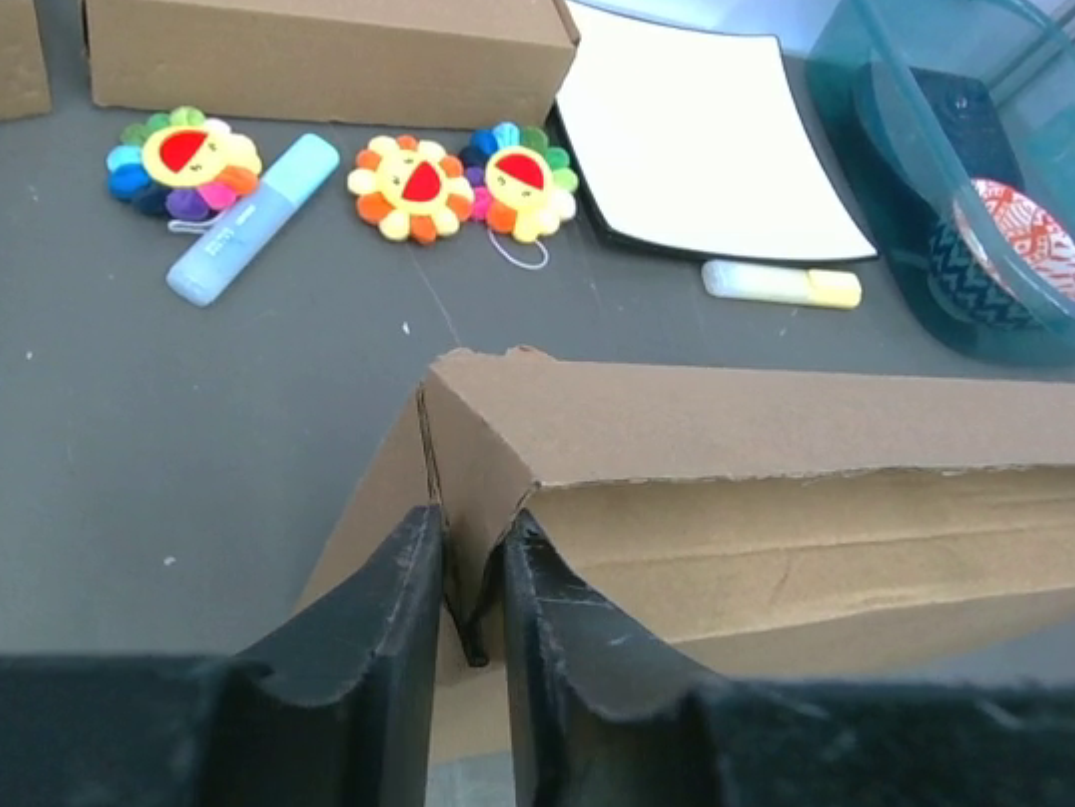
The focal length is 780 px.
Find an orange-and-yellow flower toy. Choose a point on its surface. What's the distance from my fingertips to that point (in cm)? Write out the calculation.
Where the fingertips would meet: at (466, 527), depth ≈ 14.9 cm
Orange-and-yellow flower toy: at (414, 190), depth ≈ 41.0 cm
Ahead = object depth − fingertip depth = 41.0 − 14.9 = 26.1 cm
Right of the fingertips ≈ -2.6 cm
Down from the fingertips ≈ -14.3 cm
Distance = √(ahead² + right² + down²) = √(26.1² + (-2.6)² + (-14.3)²) = 29.9 cm
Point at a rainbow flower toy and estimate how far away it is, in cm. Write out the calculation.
Position in the image: (178, 164)
Opposite edges: (121, 140), (248, 194)
Size in pixels = √((248 − 121)² + (194 − 140)²) = 138 px
Actual size ≈ 6.7 cm
Distance from the camera = focal length × actual size / size in pixels = 780 × 6.7 / 138 = 37.9 cm
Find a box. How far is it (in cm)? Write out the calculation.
Position in the image: (404, 36)
Opposite edges: (86, 36), (576, 36)
Size in pixels = 576 − 86 = 490 px
Actual size ≈ 25.8 cm
Distance from the camera = focal length × actual size / size in pixels = 780 × 25.8 / 490 = 41.1 cm
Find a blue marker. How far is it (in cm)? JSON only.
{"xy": [240, 230], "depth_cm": 36.7}
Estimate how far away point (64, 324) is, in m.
0.333
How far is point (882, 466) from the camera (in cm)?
17.6
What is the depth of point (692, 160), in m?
0.508
